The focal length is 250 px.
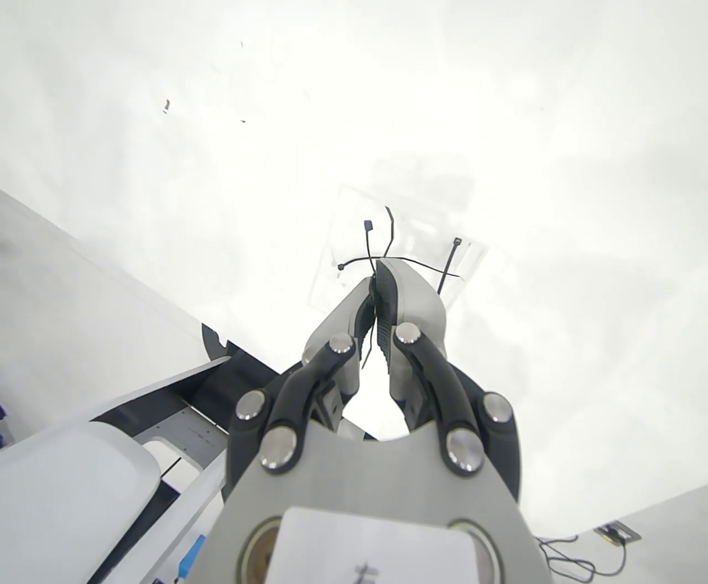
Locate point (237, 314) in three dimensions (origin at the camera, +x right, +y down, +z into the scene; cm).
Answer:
(-15.4, 4.6, 27.3)

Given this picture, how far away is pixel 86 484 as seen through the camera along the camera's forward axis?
0.956 feet

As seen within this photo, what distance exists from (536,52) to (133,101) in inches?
12.35

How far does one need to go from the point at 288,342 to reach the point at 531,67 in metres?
0.288

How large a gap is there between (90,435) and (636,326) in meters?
0.596

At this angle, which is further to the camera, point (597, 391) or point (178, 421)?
point (178, 421)

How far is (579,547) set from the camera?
1087 mm

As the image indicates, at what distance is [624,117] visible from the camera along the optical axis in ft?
0.418

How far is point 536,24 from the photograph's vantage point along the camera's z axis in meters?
0.125

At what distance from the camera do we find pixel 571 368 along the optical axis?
184mm

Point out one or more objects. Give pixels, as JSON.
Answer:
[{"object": "thin black zip tie", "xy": [390, 232]}, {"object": "clear plastic sheet", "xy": [354, 221]}]

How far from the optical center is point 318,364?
0.079m

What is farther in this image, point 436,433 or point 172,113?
point 172,113

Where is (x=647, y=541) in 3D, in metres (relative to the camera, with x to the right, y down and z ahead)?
(1.111, 1.095, 0.980)

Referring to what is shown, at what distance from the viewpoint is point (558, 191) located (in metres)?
0.148

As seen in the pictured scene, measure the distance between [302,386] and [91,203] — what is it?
38.5 centimetres

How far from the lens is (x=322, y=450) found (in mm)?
58

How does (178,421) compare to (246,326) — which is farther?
(178,421)
